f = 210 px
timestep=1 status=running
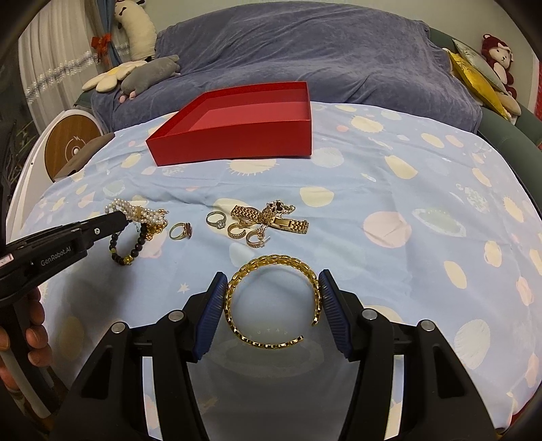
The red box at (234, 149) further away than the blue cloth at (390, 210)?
Yes.
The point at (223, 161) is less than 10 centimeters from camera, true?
No.
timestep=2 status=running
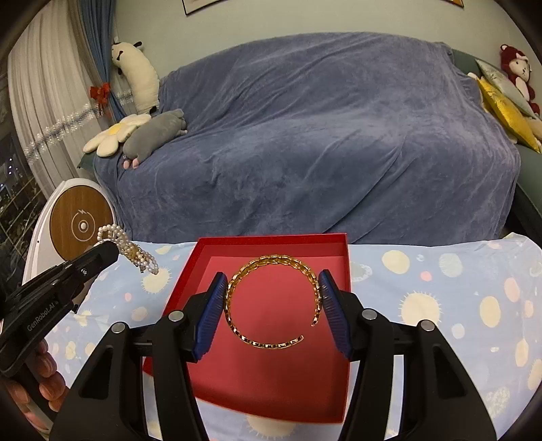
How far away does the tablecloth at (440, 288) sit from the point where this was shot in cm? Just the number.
21.9
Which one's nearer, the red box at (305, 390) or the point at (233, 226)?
red box at (305, 390)
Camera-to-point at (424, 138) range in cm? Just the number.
56.2
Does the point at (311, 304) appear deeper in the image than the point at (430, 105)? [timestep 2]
No.
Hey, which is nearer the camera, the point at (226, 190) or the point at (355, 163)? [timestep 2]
point at (355, 163)
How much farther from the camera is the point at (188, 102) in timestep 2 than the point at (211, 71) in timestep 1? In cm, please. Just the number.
23.7
